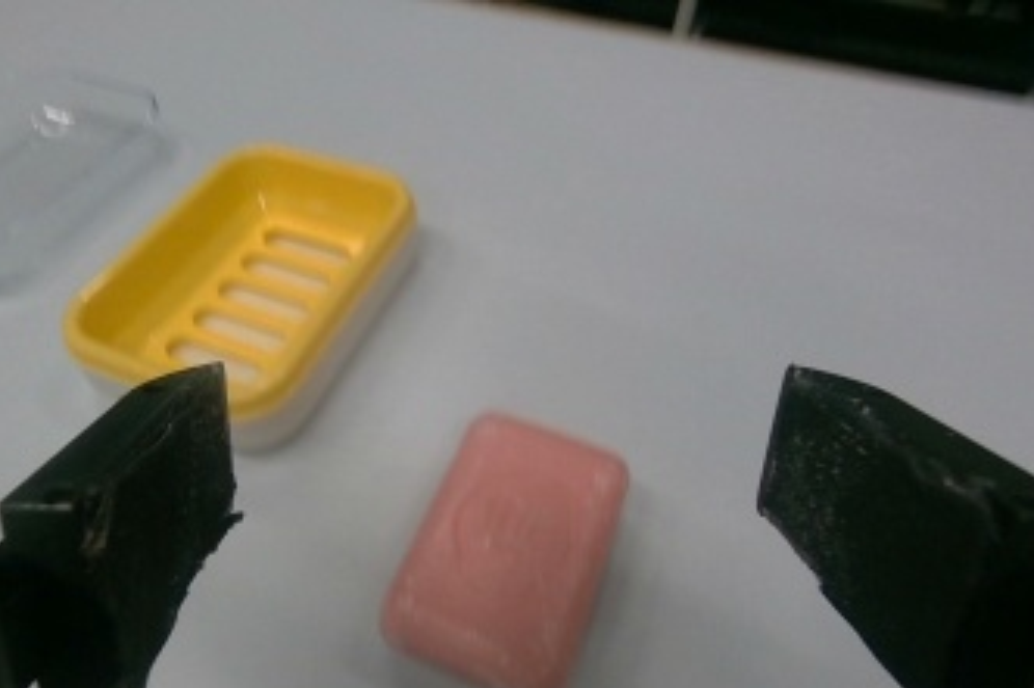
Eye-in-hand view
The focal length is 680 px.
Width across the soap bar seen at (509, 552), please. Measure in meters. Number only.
0.051
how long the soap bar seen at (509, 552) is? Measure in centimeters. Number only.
7.6
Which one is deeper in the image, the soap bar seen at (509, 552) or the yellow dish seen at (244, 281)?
yellow dish
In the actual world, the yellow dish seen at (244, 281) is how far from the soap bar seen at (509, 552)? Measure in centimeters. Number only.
16.4
